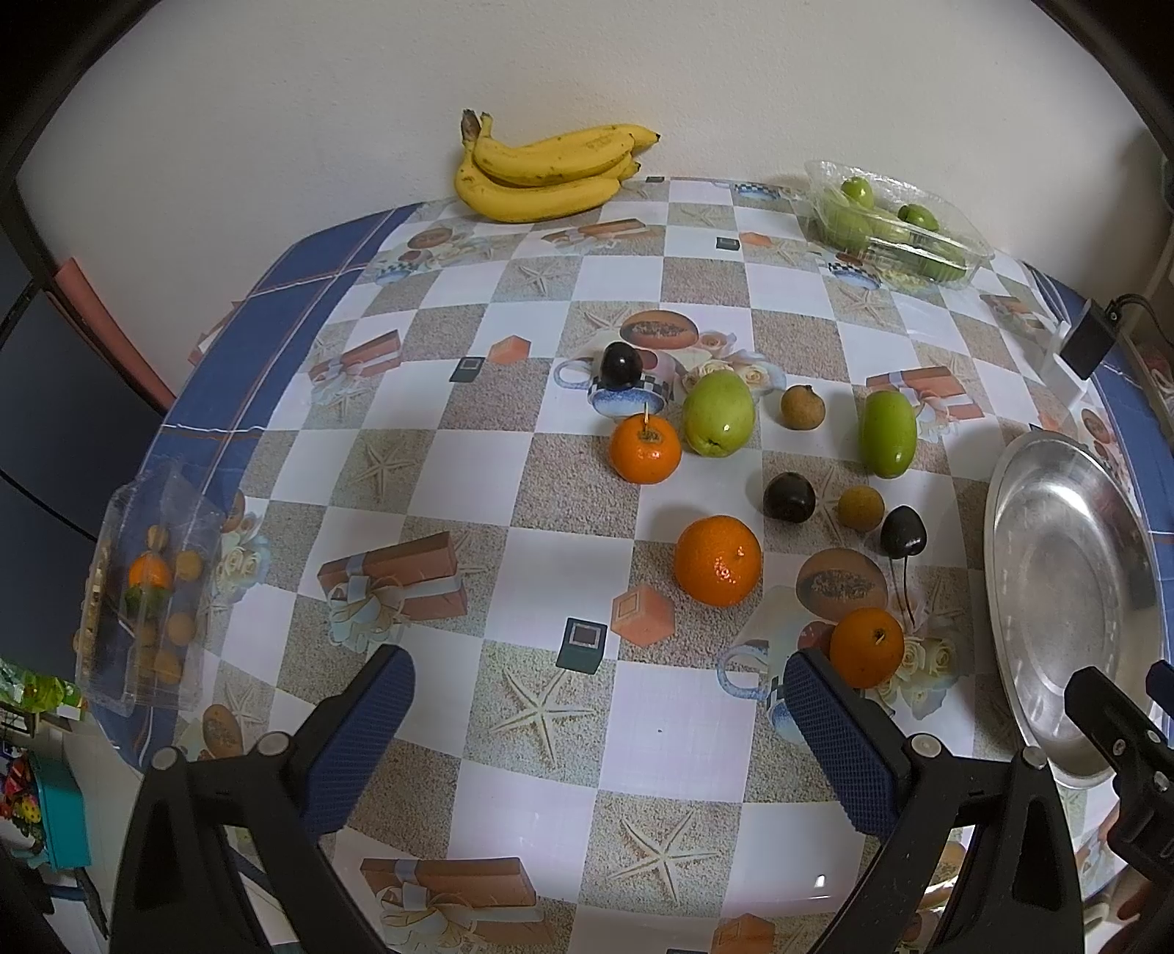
The dark fruit at x=789, y=498 should sit in the middle of the final image. Trimming is not allowed, only adding canvas: which side, left or right?
Answer: right
Which way, left or right in the camera's view, would the dark fruit at x=789, y=498 move if kicked on the side turned toward the yellow fruit at x=552, y=164?
Answer: right
A shout from the camera bounces off each object. Which of the small orange at x=646, y=445 or the yellow fruit at x=552, y=164 sends its echo back quicker?
Answer: the small orange
